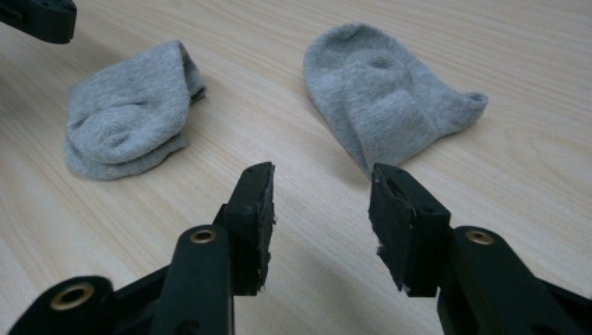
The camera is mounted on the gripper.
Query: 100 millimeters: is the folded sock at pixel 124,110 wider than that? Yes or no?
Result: No
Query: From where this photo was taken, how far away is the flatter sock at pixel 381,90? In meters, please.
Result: Approx. 0.146 meters
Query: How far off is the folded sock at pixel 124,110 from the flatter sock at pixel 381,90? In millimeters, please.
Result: Approx. 140 millimeters
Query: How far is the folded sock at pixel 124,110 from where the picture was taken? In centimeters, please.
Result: Approx. 17.1 centimeters
